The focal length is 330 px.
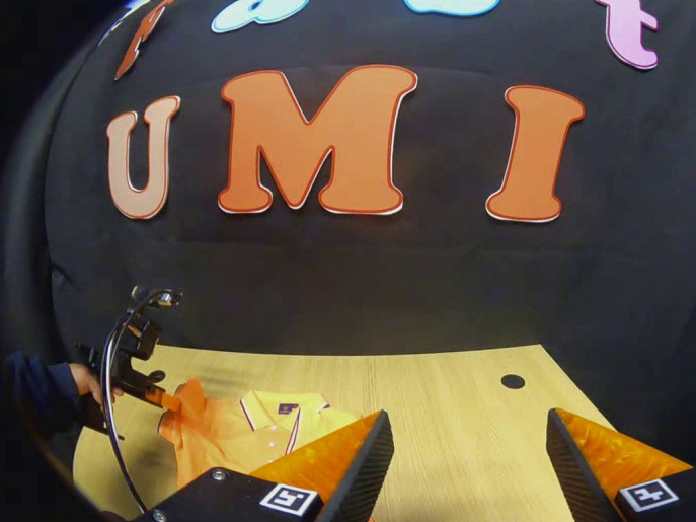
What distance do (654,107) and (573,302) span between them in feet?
1.90

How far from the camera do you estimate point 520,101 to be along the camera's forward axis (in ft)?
1.50

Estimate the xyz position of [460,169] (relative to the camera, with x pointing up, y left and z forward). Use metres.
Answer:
(0.186, -0.188, 0.531)

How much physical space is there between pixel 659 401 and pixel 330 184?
1.13 meters

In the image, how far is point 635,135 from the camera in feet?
1.42

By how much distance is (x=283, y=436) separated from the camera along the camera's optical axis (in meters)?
0.47

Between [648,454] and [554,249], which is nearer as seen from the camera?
[648,454]

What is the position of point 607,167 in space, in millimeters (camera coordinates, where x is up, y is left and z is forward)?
(233, -500, 479)

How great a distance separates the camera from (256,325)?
730 mm

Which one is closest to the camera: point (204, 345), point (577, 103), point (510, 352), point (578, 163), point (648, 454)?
point (648, 454)

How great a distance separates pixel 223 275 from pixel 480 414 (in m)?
0.61

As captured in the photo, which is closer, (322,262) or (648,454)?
(648,454)

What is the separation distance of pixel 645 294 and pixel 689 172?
39.8cm

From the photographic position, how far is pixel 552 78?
1.392ft

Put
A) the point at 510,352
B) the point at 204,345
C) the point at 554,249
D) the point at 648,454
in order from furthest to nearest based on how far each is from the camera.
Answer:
the point at 204,345 → the point at 510,352 → the point at 554,249 → the point at 648,454

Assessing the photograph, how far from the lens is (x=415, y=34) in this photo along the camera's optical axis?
17.17 inches

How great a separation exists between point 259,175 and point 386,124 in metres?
0.25

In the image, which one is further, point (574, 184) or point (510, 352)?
point (510, 352)

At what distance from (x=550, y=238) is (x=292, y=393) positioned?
2.097 feet

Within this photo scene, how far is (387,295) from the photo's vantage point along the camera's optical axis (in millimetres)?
663

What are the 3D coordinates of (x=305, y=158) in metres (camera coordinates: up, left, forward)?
(0.201, 0.086, 0.553)

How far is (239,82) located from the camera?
0.50m

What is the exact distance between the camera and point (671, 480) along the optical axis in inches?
1.35
